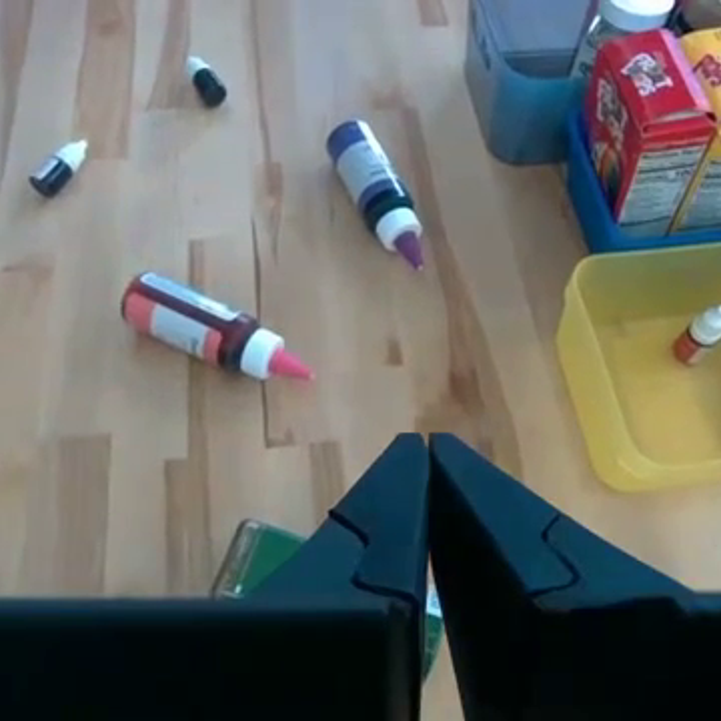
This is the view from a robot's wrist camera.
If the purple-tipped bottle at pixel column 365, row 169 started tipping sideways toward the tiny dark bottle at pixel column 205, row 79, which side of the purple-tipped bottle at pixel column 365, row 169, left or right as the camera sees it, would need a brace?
Left.

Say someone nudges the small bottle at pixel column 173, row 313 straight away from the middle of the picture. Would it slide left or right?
Left.

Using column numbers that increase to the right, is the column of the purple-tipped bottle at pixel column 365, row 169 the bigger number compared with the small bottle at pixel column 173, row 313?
Yes.

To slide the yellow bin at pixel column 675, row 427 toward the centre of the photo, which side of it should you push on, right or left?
Right.

